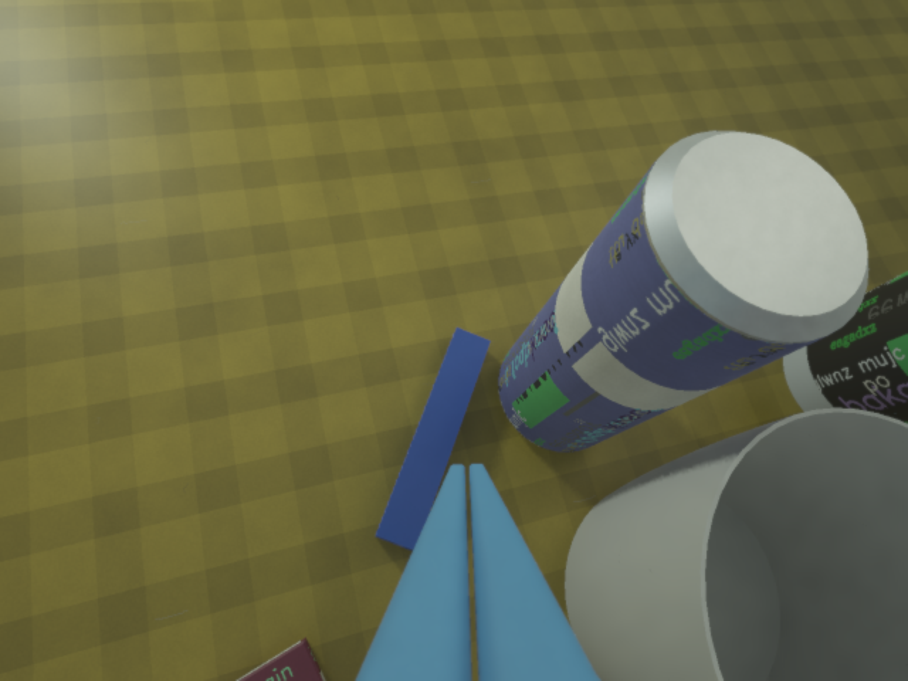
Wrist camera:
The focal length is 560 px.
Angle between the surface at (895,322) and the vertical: 0 deg
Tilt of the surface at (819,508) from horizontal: 86 deg
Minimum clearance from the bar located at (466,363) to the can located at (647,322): 0.8cm
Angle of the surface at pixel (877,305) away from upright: 1 deg
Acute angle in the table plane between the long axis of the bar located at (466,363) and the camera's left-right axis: 70 deg
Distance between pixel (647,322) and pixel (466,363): 10.9cm
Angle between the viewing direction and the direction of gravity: 23 deg
